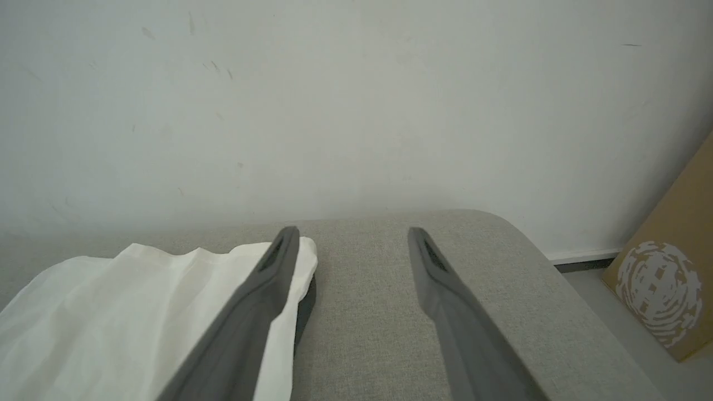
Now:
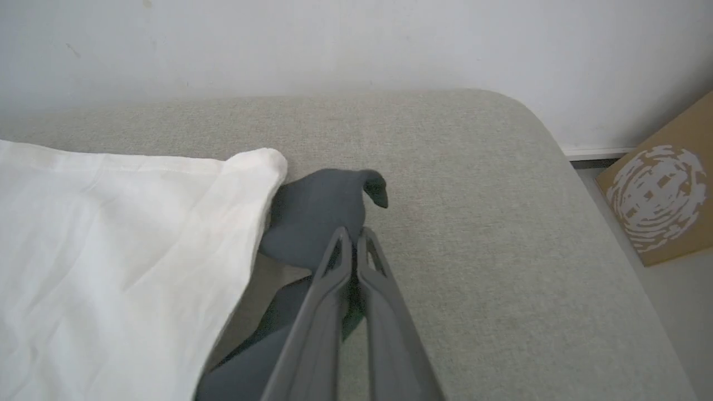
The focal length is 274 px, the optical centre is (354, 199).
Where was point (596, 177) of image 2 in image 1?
[601, 277]
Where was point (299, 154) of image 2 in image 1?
[340, 256]
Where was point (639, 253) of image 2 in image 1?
[667, 347]
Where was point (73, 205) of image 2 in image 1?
[190, 290]
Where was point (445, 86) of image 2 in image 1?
[442, 207]
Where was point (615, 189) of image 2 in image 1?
[621, 286]
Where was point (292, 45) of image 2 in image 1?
[329, 185]
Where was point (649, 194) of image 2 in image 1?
[652, 286]
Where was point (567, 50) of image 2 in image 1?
[530, 176]
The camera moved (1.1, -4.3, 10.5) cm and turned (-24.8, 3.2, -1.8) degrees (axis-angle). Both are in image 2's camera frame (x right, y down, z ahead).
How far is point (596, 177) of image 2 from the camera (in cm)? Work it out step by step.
In image 1: (601, 277)
Lens distortion: too large to triangulate
Depth by eye ≈ 69.6 cm
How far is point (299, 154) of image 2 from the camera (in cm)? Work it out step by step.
In image 1: (340, 256)
Lens distortion: small
Corrected for the turn = (340, 256) rotated by (24.8, -3.2, 1.8) degrees = (324, 135)
Shift in x = 324 − 299 = 25 px
Pixels from centre = 324 − 354 = -30 px
Depth = (focal length × move right − pixels from centre × move ahead) ÷ shift = (274 × 1.1 − (-30) × 10.5) ÷ 25 = (301.4 − (-315)) ÷ 25 = 616.4 ÷ 25 = 24.7 cm
